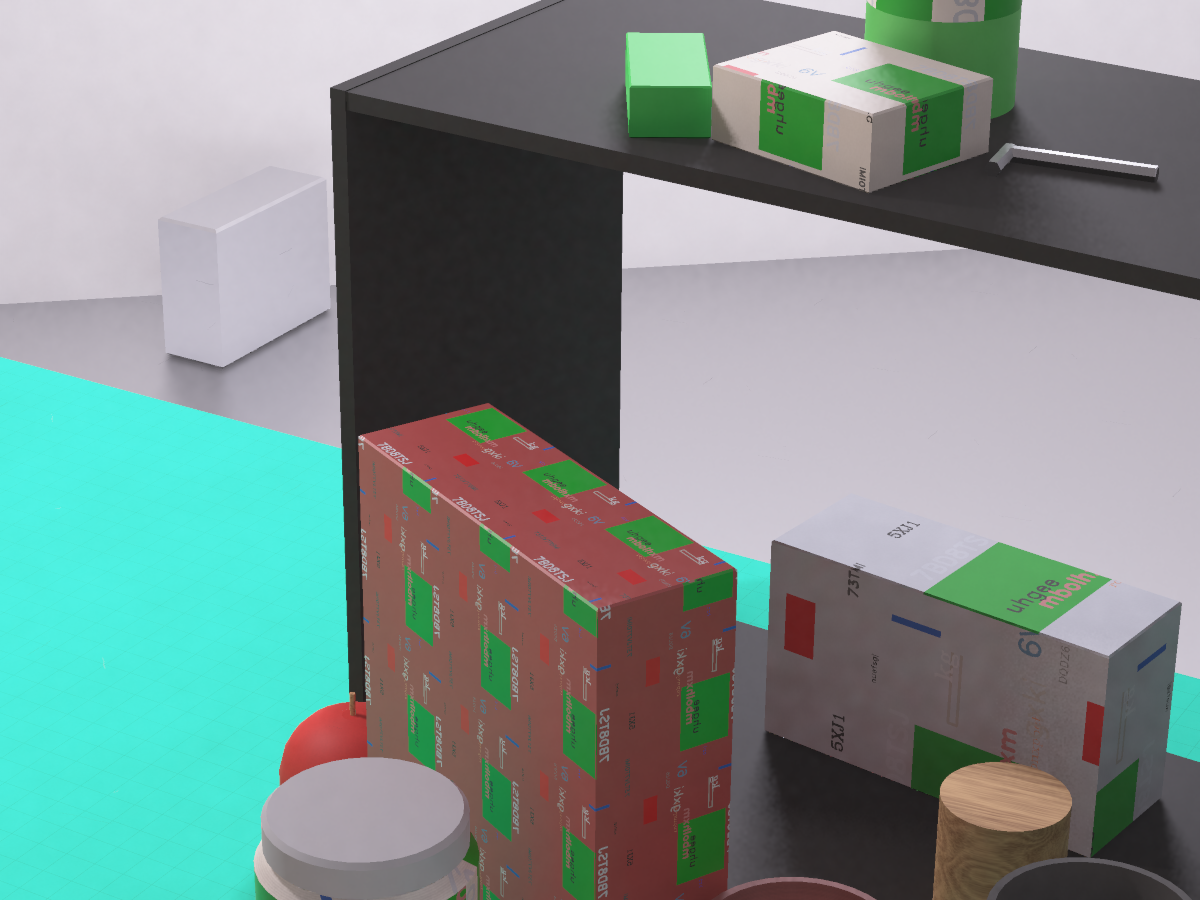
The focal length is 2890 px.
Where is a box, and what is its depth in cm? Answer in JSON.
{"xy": [968, 661], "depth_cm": 121.3}
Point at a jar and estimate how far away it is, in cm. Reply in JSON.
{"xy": [367, 835], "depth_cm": 99.7}
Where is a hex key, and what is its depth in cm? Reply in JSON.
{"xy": [1070, 163], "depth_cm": 106.2}
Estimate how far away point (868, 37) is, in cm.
112.3
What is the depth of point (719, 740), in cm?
102.6
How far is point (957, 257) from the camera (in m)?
4.337
